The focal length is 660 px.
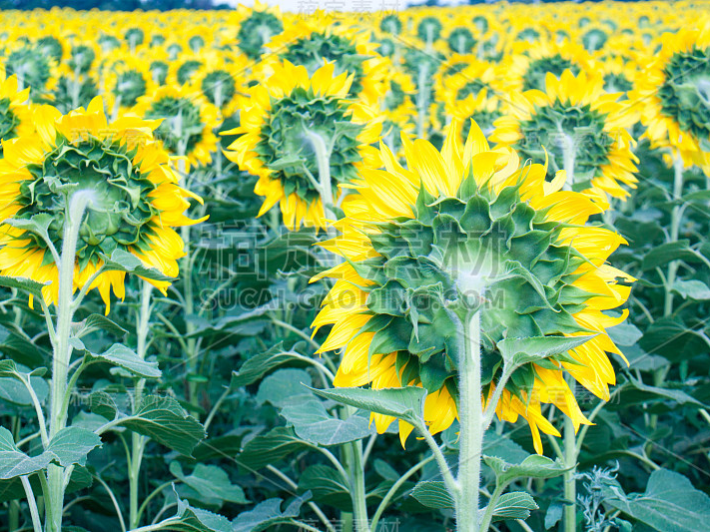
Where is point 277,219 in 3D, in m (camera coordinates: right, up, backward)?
(-0.43, 0.26, -3.64)

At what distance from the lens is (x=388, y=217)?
44.8 inches

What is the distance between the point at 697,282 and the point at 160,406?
1.70 m

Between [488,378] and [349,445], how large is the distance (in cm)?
99

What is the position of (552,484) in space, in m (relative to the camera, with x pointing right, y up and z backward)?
(0.65, -0.72, -2.19)

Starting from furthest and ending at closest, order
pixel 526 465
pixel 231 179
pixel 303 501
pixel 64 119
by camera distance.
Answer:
pixel 231 179 > pixel 303 501 > pixel 64 119 > pixel 526 465

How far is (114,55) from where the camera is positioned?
578cm

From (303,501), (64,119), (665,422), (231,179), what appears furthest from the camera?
(231,179)

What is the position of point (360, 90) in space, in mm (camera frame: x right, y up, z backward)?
(24, 705, -2645)

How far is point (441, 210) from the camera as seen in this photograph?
1.07 meters

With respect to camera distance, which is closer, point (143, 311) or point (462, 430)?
point (462, 430)

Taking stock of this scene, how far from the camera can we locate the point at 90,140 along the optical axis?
1497mm

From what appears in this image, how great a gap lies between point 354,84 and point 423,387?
72.3 inches

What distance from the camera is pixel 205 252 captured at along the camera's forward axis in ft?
9.14

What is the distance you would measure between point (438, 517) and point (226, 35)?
303cm

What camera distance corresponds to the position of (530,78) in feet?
10.9

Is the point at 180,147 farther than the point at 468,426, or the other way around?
the point at 180,147

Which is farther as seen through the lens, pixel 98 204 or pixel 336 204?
pixel 336 204

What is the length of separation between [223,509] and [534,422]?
1779 mm

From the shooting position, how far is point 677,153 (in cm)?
283

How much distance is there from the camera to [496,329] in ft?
3.49

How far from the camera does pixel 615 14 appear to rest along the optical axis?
1285 cm

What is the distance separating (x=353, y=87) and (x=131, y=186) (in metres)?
1.33
